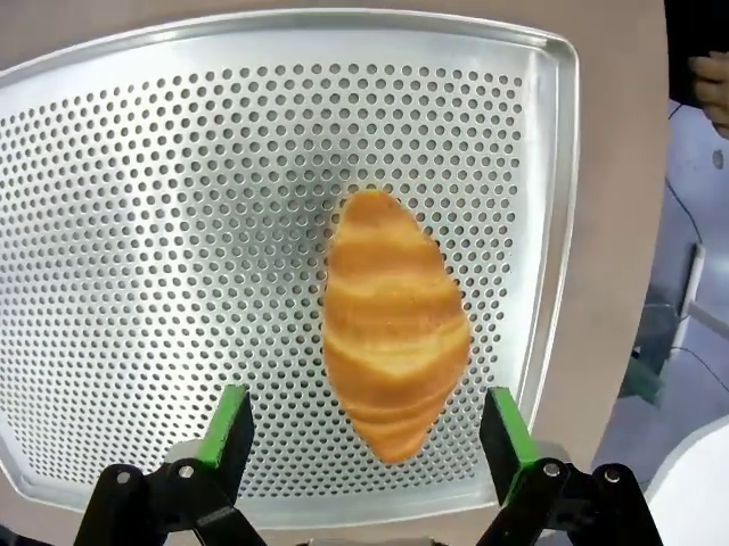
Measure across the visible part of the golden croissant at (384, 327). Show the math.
True size ≈ 6.6 cm
Endpoints: (322, 327), (469, 327)
Apparent size = 469 − 322 = 147 px
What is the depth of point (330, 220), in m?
0.194
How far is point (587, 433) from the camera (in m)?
0.267
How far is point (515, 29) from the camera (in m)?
0.157
